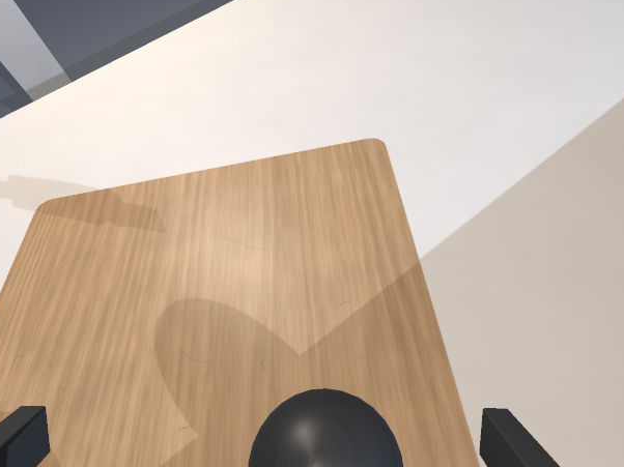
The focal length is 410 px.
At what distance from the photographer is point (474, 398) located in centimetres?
21.5

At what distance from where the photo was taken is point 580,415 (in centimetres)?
20.2

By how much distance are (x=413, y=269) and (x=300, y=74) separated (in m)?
0.26

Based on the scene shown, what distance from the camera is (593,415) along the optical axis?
0.661 feet

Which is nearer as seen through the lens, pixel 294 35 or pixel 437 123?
pixel 437 123

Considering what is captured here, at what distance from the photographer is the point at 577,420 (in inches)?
7.92

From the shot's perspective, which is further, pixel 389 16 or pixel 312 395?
pixel 389 16

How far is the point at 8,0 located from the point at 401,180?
1.46 metres

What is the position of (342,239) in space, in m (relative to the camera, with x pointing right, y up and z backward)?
(0.022, -0.004, -0.289)

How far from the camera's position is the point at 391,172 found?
0.32 meters

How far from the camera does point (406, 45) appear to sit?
1.381ft

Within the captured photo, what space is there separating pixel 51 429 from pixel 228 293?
13.0 cm

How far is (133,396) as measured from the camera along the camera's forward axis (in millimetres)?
246

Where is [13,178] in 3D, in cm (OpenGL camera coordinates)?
(-29.4, 5.4, -40.0)

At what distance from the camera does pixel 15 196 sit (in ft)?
1.26

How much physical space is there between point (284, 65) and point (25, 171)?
284mm

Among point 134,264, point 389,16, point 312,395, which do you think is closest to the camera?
point 312,395
